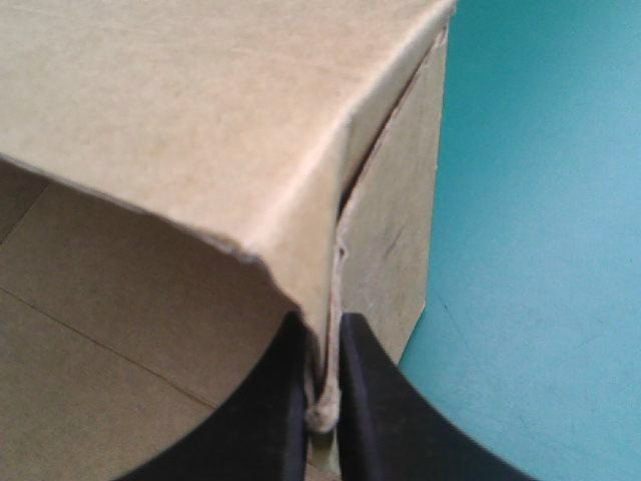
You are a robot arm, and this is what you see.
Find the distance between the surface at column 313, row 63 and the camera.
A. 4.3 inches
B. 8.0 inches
A. 4.3 inches
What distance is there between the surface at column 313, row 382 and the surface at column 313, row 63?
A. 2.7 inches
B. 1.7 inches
A. 2.7 inches
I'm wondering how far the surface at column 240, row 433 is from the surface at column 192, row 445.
0.3 inches.
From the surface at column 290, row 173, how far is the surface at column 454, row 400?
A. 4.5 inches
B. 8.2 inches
B. 8.2 inches
